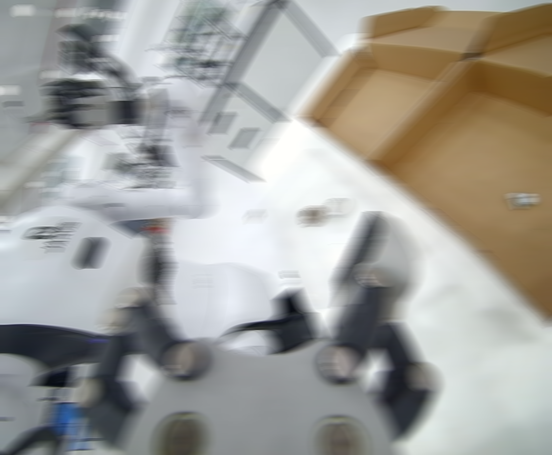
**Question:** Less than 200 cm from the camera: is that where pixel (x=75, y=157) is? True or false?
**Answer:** False

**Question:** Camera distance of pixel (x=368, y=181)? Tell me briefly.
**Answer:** From the viewpoint of this photo, pixel (x=368, y=181) is 43.4 cm away.

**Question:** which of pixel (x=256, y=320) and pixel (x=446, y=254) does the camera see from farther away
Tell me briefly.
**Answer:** Ranking pixel (x=256, y=320) and pixel (x=446, y=254) by depth, the farther comes out as pixel (x=256, y=320).

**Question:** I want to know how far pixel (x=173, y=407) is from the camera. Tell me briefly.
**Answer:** Pixel (x=173, y=407) appears at a camera distance of 4.6 cm.

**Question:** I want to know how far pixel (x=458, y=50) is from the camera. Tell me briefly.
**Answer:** The range from the camera to pixel (x=458, y=50) is 29.8 cm.

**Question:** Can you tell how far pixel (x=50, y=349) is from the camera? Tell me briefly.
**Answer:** The range from the camera to pixel (x=50, y=349) is 29.0 cm.

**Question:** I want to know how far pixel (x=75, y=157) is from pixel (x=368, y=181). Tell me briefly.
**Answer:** The estimated distance from pixel (x=368, y=181) to pixel (x=75, y=157) is 731.3 cm.

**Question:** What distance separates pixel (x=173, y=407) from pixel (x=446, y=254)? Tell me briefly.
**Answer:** The distance separating pixel (x=173, y=407) and pixel (x=446, y=254) is roughly 37.8 cm.

